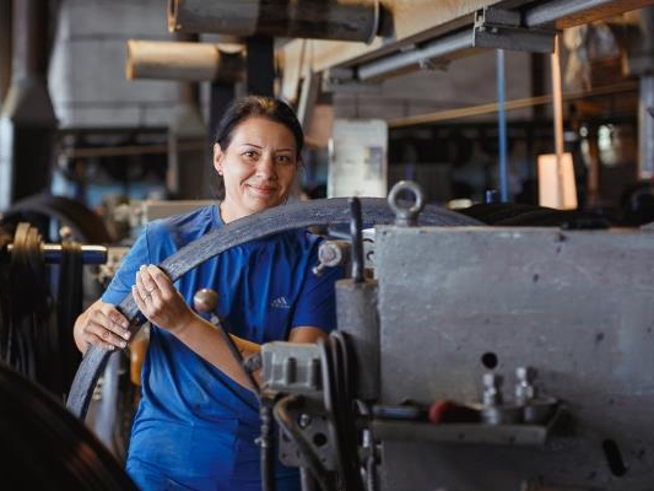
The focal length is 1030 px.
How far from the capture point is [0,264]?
360 cm

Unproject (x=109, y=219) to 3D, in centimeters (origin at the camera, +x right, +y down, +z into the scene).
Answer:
(-177, -21, 833)

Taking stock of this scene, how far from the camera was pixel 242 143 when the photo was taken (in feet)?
6.82

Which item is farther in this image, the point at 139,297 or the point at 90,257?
the point at 90,257

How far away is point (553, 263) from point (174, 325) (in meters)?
0.78

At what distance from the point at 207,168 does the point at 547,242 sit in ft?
15.6

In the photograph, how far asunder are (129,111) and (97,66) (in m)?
0.67

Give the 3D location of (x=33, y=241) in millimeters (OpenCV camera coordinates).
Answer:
(-1061, -13, 3679)

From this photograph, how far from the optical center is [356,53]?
3459mm

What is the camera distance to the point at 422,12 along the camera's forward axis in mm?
2833

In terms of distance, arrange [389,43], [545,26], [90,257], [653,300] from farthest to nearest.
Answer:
[90,257], [389,43], [545,26], [653,300]

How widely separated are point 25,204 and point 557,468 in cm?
454

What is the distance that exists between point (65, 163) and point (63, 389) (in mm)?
9406

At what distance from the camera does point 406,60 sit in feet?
10.6

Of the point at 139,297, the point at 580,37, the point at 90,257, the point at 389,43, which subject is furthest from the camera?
the point at 580,37

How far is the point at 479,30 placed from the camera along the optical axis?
2.48m

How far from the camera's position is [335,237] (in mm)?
2033

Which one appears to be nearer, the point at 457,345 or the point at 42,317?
the point at 457,345

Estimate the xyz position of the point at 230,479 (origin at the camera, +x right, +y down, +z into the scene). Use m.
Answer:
(-0.18, 0.43, 1.94)

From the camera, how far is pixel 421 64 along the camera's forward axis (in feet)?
10.4

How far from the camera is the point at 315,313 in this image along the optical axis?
2.05 m

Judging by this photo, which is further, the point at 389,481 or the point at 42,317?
the point at 42,317

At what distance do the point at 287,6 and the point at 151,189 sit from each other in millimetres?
10301
